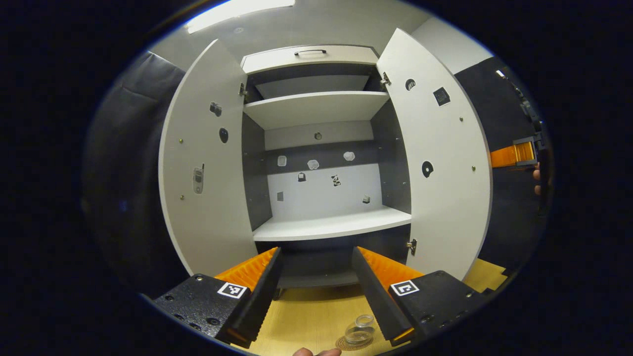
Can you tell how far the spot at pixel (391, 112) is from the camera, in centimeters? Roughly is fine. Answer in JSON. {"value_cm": 43}
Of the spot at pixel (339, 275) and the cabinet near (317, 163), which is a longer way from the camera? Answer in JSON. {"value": "cabinet near (317, 163)"}
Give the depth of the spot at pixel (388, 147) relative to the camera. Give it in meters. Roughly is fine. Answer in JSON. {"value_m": 0.52}
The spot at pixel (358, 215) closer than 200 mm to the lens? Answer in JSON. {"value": false}
